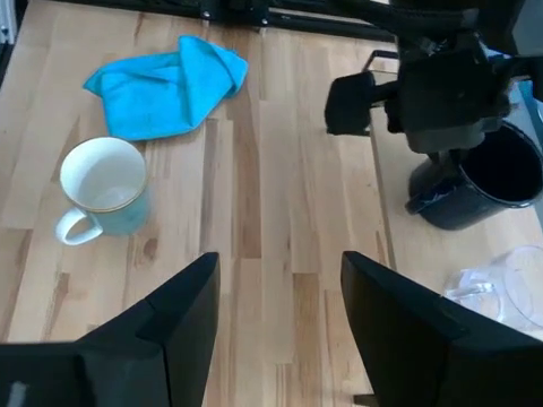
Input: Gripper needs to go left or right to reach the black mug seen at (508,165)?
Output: Right, I think.
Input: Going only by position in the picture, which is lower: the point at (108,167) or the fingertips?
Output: In the picture, the fingertips appear lower than the point at (108,167).
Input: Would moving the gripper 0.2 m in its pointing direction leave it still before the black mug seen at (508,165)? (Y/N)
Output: Y
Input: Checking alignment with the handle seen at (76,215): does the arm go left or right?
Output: Going by the photo, left.
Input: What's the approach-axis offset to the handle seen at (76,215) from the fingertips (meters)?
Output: Around 0.278 m to go.
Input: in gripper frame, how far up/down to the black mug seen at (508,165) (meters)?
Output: It's 0.043 m down in the gripper's frame.
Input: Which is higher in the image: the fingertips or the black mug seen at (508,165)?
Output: In the image, the black mug seen at (508,165) appears higher than the fingertips.
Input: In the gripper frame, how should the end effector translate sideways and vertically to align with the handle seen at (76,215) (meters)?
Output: Move the gripper 0.205 m left and 0.099 m down.
